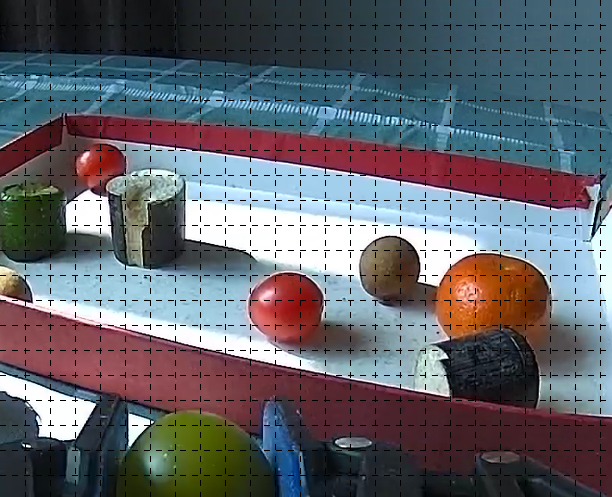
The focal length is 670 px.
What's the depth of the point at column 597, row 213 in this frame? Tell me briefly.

About 13.2 inches from the camera.

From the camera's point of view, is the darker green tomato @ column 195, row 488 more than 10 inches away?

No.

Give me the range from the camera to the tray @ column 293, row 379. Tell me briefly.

7.5 inches from the camera.

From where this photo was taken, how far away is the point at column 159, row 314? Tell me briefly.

Roughly 10.4 inches.

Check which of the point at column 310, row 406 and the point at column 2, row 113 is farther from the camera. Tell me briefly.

The farther one is the point at column 2, row 113.

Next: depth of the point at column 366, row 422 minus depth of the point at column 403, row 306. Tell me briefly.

-3.5 inches.

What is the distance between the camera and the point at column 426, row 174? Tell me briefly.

13.8 inches, roughly.

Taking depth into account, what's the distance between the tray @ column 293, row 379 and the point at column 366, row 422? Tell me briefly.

I get 1.0 inches.

